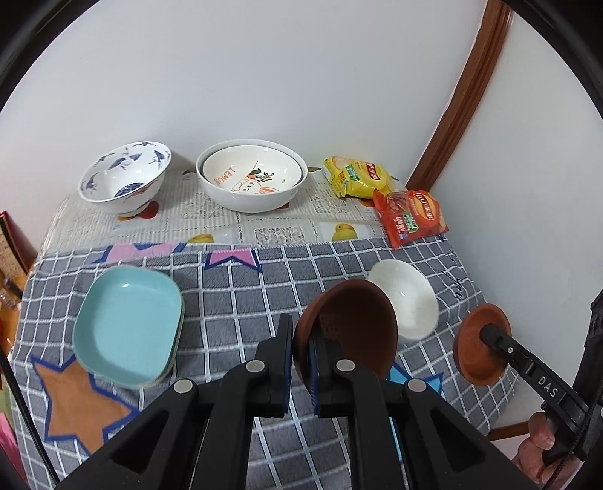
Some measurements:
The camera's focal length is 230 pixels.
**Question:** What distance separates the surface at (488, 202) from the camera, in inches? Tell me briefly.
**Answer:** Estimated at 17.8 in.

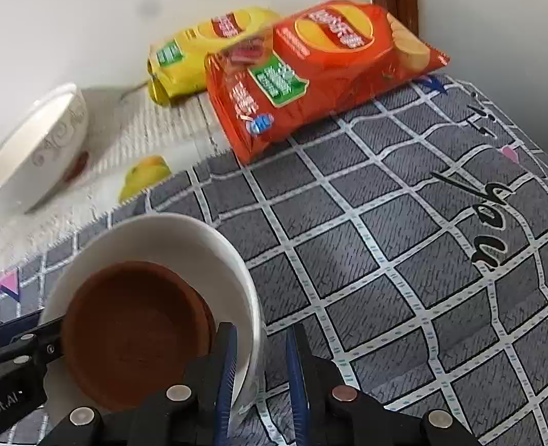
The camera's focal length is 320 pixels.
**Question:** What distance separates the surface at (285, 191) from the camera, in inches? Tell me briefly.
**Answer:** Estimated at 8.5 in.

